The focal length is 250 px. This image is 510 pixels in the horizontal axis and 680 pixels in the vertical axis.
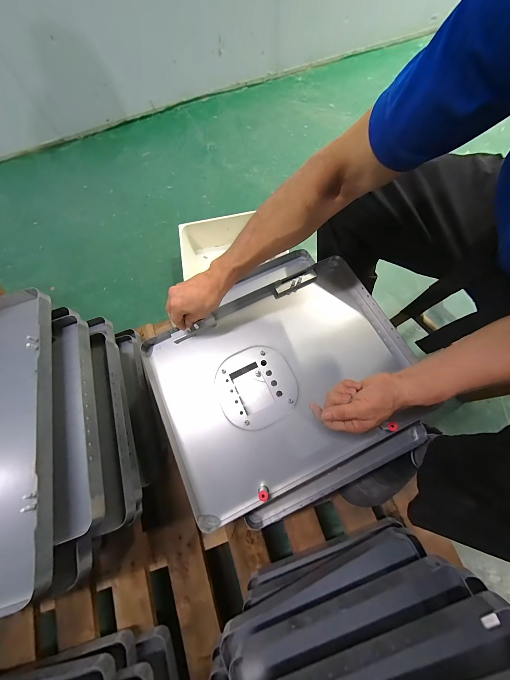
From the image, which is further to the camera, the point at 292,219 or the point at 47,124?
the point at 47,124

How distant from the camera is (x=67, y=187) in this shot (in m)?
1.117

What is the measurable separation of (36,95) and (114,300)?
1021 mm

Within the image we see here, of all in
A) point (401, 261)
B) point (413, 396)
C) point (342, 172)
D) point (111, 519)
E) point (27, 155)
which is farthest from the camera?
point (27, 155)

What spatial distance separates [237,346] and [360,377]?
0.812ft

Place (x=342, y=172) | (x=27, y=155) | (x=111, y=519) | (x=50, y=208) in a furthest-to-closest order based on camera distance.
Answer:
(x=27, y=155) → (x=50, y=208) → (x=111, y=519) → (x=342, y=172)

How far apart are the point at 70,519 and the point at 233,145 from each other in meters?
1.399

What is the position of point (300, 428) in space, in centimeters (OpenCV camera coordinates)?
(8.1, 15.7, 43.8)

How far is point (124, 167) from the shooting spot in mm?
1129

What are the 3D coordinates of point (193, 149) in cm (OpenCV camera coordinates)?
(-28.5, -87.6, 113.0)

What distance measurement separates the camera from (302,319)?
0.507 m

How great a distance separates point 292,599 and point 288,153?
1450mm

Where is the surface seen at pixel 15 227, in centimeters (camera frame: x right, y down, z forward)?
(-102.9, -48.1, 105.3)

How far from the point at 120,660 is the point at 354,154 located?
92.5 cm

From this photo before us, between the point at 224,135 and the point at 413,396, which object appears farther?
the point at 224,135

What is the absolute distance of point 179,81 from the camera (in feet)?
4.136

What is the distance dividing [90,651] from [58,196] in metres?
1.499

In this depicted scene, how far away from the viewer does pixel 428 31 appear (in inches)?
50.57

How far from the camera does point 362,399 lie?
340 millimetres

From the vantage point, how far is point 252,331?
0.509m

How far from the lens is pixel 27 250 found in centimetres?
101.2

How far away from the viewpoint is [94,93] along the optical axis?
1.123 meters

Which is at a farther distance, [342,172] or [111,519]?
[111,519]
